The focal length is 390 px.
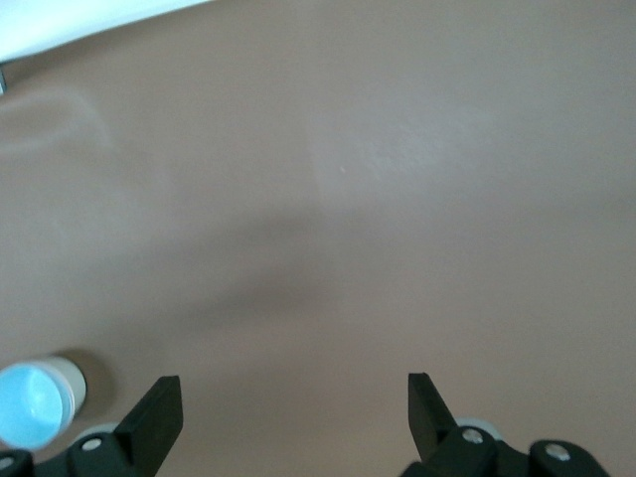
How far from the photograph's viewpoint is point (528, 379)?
567 millimetres

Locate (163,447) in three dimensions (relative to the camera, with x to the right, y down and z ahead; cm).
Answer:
(-5.4, 7.2, 13.2)

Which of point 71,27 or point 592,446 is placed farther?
point 592,446

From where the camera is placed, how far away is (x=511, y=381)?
1.867 ft

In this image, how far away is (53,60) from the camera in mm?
555

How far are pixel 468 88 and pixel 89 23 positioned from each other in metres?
0.528

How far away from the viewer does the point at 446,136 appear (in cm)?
53.2

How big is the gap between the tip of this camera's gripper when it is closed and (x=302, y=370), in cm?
44.8

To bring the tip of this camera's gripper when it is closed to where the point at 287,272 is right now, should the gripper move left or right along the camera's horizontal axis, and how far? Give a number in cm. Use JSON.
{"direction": "left", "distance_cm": 3.8}

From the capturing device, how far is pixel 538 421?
1.885 ft

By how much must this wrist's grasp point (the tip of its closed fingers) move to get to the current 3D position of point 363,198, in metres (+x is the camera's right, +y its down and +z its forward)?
(0.072, -0.119, 0.387)

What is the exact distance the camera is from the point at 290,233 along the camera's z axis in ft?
1.850

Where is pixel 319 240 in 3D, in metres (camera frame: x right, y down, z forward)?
(-0.002, 0.001, 0.562)

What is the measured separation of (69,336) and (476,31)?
2.483 ft

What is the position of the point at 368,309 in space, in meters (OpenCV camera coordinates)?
(0.070, 0.103, 0.570)

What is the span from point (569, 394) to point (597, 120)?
0.394m

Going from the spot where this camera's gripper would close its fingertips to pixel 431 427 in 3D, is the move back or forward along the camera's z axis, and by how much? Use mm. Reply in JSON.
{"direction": "back", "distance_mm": 49}

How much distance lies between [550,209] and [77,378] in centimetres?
74.7

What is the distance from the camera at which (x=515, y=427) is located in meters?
0.578

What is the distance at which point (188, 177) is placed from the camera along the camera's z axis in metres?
0.564

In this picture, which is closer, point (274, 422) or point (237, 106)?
point (237, 106)

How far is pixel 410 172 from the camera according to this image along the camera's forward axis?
542mm

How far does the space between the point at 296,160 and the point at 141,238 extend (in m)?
0.264

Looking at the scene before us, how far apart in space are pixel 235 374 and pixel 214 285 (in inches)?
5.65
